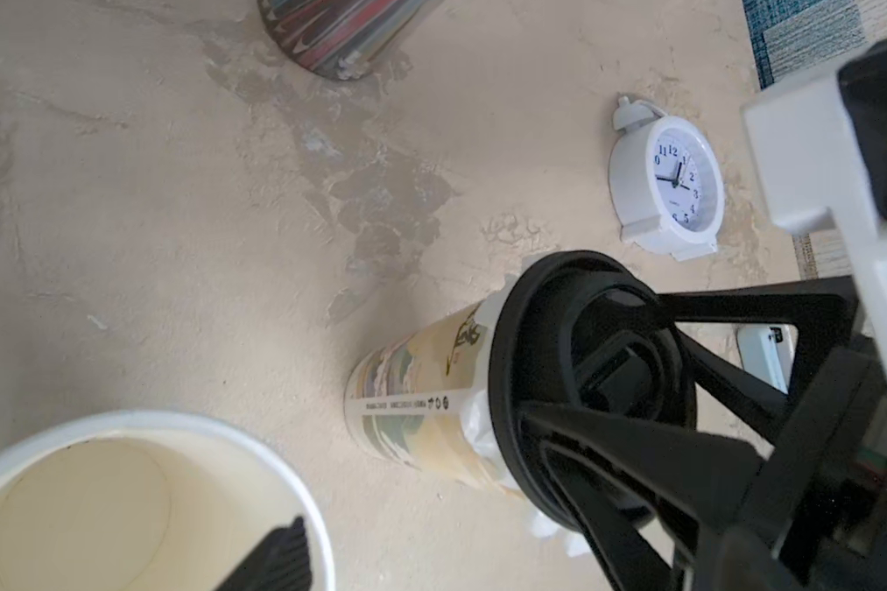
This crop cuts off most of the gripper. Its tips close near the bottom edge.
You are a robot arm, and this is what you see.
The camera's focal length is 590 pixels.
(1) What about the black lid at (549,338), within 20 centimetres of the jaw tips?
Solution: yes
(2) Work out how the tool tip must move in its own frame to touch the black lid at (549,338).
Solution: 1.1 centimetres right, 3.1 centimetres down, 9.7 centimetres forward
